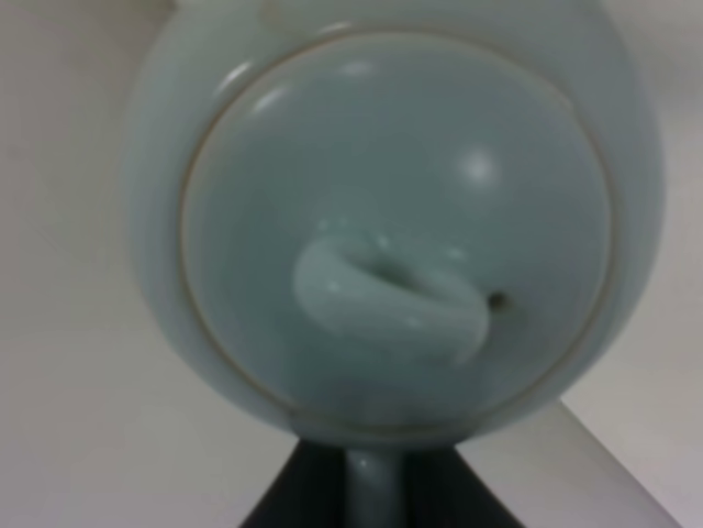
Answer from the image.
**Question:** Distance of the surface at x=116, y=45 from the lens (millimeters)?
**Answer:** About 242 millimeters

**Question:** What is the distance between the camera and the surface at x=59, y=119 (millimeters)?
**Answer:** About 252 millimeters

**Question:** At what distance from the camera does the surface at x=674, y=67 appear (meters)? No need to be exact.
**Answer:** About 0.17 meters

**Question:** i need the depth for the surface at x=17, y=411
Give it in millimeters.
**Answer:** About 300 millimeters

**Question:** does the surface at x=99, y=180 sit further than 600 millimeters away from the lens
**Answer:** No

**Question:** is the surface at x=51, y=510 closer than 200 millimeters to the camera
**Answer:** No

